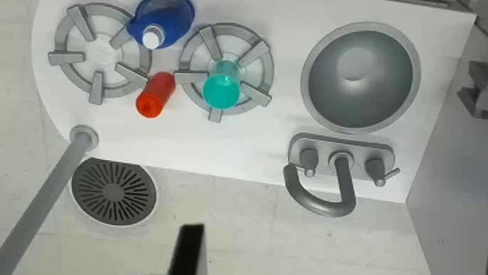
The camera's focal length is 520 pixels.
Q1. How much is the width of the silver sink bowl @ (362,66)? In metres, please. Digits only.
A1. 0.158

Q2. Which is farther away in this picture, the silver sink bowl @ (362,66) or the blue bottle @ (159,25)?
A2. silver sink bowl

Q3. distance from the blue bottle @ (159,25) to the silver sink bowl @ (362,66)? In metres, please. Digits only.
A3. 0.289

